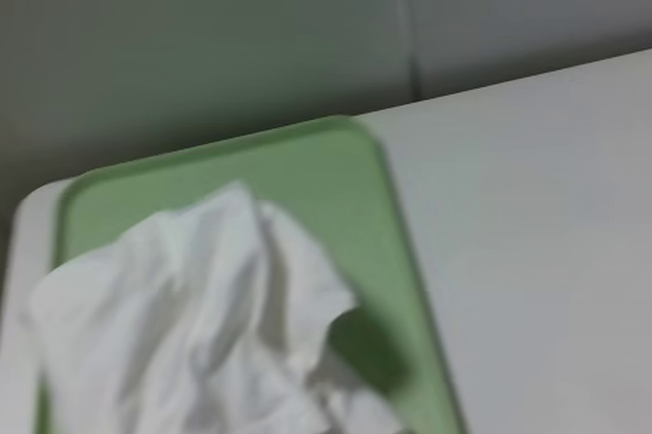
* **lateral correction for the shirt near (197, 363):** Left.
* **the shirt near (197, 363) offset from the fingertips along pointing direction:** 28.0 centimetres.
